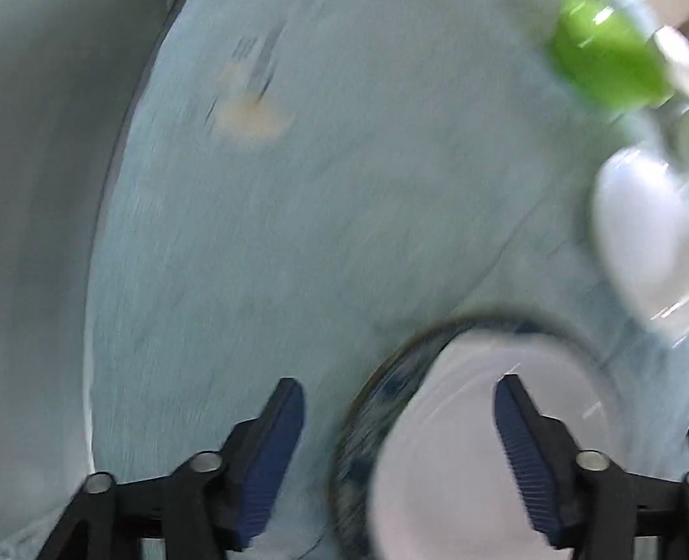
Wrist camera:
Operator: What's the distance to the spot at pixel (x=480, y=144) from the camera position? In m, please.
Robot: 0.228 meters
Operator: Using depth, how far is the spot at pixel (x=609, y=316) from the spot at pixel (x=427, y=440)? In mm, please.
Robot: 152 millimeters
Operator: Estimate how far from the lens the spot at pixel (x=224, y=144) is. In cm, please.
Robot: 19.9 centimeters
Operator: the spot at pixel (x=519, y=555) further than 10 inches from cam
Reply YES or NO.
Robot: NO
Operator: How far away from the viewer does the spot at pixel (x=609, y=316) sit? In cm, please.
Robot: 21.6 centimeters
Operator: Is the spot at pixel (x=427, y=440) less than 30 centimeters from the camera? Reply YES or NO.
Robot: YES
